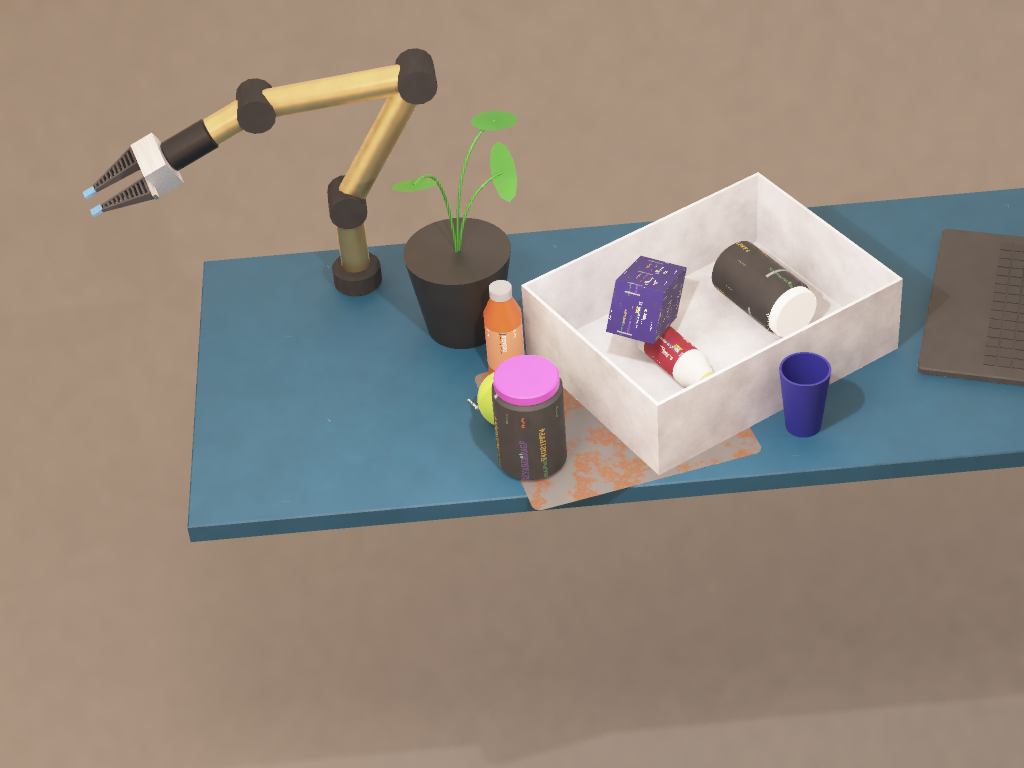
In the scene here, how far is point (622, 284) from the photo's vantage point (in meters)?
2.856

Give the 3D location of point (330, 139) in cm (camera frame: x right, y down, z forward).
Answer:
(-38.0, -51.2, 462.8)

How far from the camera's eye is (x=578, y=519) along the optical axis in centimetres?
375.1

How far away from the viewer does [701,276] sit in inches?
122.13

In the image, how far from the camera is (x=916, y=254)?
10.217ft

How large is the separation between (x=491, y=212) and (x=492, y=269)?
1.480 metres

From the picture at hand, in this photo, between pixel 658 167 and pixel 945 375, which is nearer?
pixel 945 375

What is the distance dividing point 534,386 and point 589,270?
0.979 feet

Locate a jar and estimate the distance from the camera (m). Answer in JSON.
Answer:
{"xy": [763, 288], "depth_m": 2.962}

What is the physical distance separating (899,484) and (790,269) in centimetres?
79.0

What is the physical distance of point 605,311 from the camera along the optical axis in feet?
9.998

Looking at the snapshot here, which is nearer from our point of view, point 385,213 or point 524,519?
point 524,519

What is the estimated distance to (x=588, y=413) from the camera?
2909 millimetres

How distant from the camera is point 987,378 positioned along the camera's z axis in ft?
9.519

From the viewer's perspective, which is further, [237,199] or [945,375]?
[237,199]

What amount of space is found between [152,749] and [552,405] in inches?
41.99

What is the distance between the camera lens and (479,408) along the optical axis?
9.456ft

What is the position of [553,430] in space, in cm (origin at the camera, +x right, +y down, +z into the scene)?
(5.2, 5.8, 277.4)
